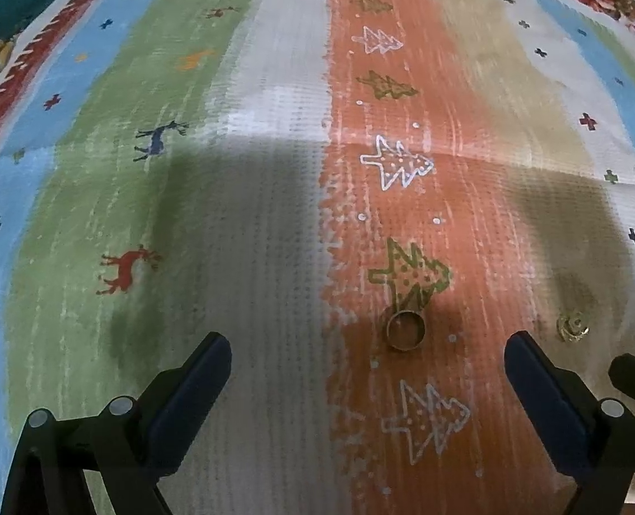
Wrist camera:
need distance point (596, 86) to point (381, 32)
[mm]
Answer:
256mm
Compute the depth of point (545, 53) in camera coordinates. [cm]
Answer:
26.3cm
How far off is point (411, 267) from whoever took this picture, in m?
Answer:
0.165m
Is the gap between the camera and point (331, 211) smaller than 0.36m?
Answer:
yes
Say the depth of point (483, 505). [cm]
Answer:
11.8cm
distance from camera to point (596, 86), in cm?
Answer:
25.2cm
